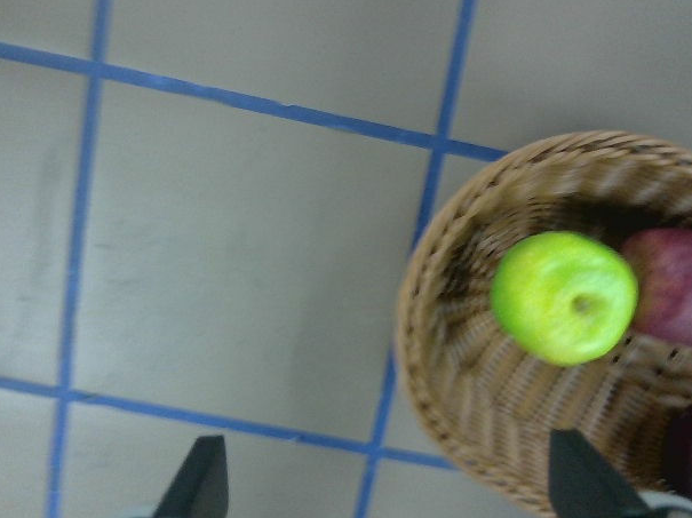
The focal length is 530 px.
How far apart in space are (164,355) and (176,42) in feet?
0.722

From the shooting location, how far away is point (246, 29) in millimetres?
351

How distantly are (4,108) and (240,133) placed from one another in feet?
0.529

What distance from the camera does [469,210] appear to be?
314 millimetres

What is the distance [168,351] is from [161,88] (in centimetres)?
18.7

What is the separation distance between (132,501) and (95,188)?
0.800ft

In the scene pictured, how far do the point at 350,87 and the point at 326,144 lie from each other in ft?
0.136

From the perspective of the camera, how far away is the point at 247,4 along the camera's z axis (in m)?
0.349

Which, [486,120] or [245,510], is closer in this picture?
[486,120]

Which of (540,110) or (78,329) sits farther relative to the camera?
(78,329)

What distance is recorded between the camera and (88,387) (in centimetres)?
39.8

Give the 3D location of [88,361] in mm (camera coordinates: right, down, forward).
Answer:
(-190, 76, 394)

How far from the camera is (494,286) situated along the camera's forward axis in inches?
13.00

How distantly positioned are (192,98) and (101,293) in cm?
15.4

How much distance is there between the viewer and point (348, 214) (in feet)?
1.233

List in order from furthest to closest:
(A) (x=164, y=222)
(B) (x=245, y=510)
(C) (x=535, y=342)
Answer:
(B) (x=245, y=510)
(A) (x=164, y=222)
(C) (x=535, y=342)

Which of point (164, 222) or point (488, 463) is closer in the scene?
point (488, 463)

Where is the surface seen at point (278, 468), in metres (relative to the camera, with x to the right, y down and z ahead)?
(-0.052, 0.162, 0.413)

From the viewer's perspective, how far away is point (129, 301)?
38.6 cm

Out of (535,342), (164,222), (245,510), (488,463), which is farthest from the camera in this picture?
(245,510)

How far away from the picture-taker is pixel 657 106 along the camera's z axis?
0.364m

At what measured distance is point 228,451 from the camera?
409 millimetres

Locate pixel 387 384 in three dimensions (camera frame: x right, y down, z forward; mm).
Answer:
(31, 95, 401)
